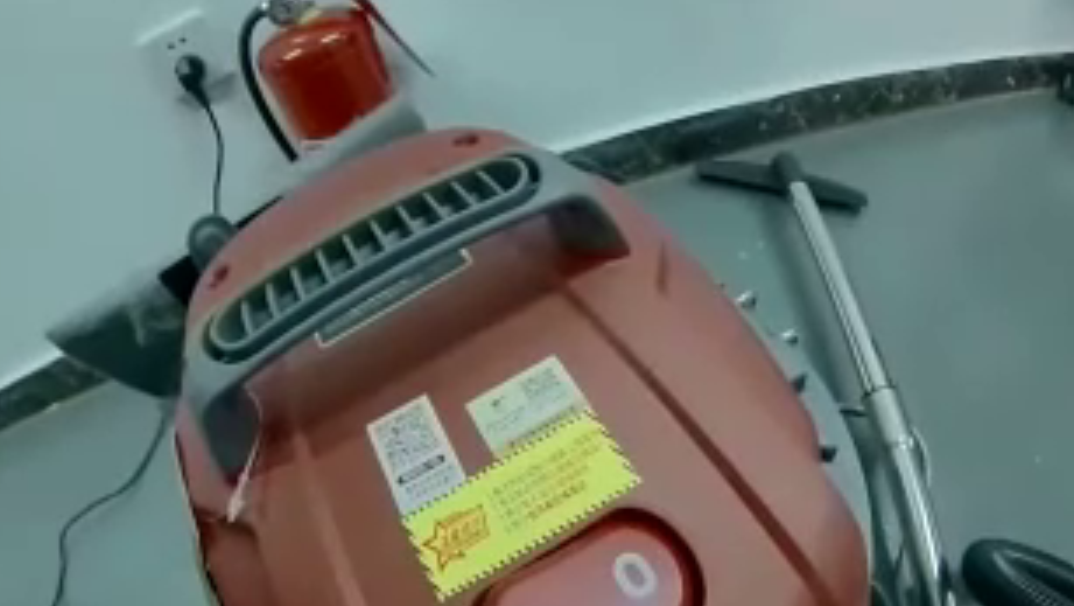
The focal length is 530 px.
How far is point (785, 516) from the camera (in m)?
0.124
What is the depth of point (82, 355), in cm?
28.2
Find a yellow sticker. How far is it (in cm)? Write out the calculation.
Location: (561, 474)
Opposite edges: (420, 559), (613, 445)
Span in pixels = sqrt((613 - 420)^2 + (559 - 445)^2) = 224 px
True span ≈ 6.0 cm
Distance from the camera = focal length * true span / span in pixels = 530 * 6.0 / 224 = 14.2 cm
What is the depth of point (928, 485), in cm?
47.9
